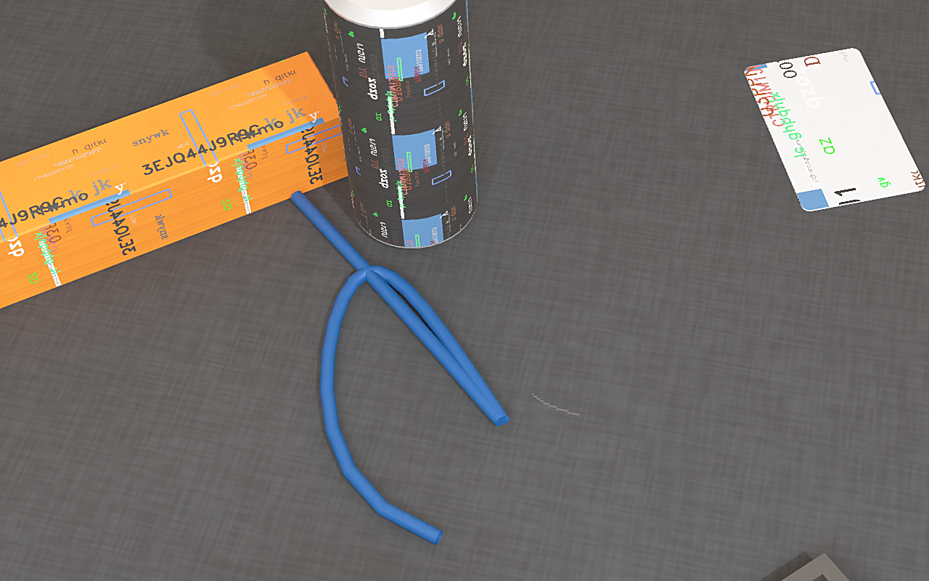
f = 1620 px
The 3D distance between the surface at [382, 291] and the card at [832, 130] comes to 8.3 inches.
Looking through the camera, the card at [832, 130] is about 27.7 inches away.
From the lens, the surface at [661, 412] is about 24.4 inches away.
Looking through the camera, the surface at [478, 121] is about 28.2 inches away.
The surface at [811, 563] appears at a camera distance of 22.3 inches.
